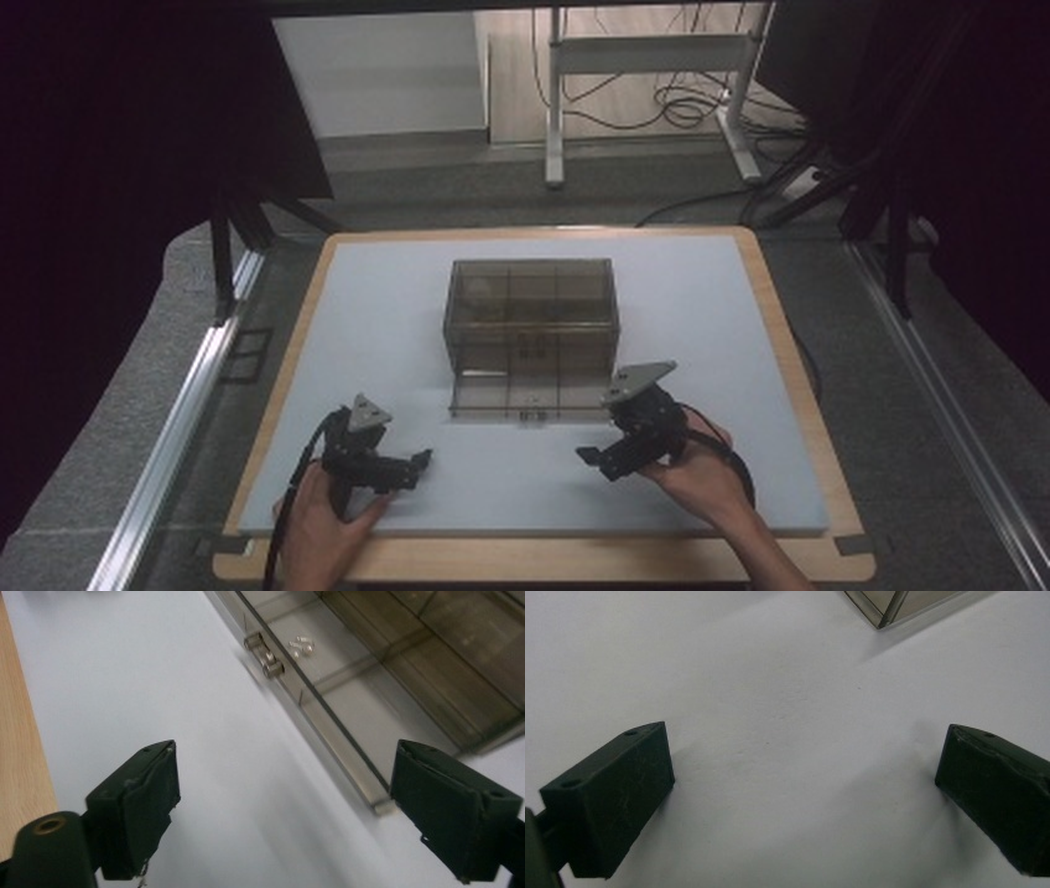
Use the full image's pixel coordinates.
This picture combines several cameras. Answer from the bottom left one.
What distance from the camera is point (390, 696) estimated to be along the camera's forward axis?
174mm

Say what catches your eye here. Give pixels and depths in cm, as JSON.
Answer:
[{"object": "mat", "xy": [155, 684], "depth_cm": 17.9}]

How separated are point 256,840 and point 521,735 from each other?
170mm

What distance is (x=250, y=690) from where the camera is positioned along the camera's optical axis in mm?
177

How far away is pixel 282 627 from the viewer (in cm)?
19.7

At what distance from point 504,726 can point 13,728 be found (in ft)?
1.061

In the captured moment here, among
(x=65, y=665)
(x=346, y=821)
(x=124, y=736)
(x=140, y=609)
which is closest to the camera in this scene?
(x=346, y=821)

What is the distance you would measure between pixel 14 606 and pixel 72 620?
5.0 cm

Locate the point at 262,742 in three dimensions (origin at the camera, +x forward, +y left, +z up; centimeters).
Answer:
(16.2, 0.0, -0.2)

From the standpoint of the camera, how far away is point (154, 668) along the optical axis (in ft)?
0.604

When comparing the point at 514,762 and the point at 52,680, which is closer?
the point at 514,762

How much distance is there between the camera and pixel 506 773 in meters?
0.153

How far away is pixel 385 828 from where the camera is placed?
143 millimetres

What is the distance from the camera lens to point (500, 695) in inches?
6.81

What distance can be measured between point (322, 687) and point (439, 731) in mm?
76

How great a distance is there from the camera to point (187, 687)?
0.178m

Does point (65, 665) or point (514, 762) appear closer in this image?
point (514, 762)

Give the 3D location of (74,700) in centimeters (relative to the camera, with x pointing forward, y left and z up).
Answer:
(17.4, 12.2, 2.5)
